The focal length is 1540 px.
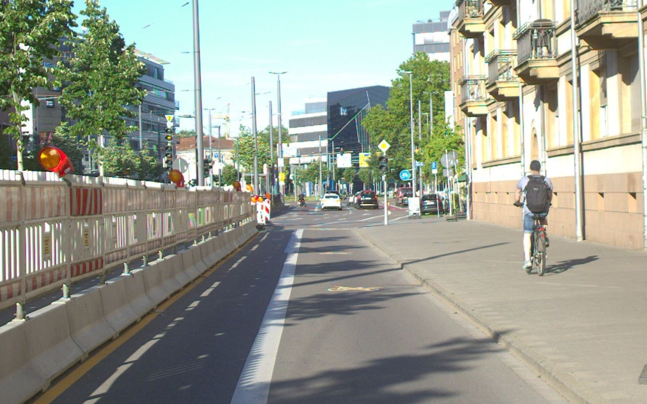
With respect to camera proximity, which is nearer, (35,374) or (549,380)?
(35,374)

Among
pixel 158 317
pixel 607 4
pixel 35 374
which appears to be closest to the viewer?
pixel 35 374

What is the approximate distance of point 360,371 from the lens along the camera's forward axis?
40.4 feet

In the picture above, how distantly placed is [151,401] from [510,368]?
325cm

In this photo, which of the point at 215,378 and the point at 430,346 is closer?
the point at 215,378

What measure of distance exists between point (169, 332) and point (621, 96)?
2031cm

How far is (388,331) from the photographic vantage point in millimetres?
15653

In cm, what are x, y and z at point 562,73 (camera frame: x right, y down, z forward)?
(633, -340, 4089)

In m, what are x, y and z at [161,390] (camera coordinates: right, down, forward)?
(-1.17, 1.35, 11.15)

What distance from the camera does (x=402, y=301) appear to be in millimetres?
20311

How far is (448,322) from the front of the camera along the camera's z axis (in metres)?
16.9

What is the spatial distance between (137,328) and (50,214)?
3.95m

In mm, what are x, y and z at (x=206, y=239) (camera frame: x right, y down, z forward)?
(-2185, 701, 28903)

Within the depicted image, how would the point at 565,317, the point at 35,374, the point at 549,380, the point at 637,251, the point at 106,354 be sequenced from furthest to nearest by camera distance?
the point at 637,251 > the point at 565,317 > the point at 106,354 > the point at 549,380 > the point at 35,374

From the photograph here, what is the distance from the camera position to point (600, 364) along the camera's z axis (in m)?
11.9

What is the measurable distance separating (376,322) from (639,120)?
17.0 meters

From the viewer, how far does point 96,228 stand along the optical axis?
48.8 feet

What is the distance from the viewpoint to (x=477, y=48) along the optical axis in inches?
2621

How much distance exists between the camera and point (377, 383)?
455 inches

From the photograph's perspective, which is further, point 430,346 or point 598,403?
point 430,346

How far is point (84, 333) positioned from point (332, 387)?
2973mm

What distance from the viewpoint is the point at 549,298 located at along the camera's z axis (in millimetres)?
18800

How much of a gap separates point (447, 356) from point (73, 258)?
3361 millimetres
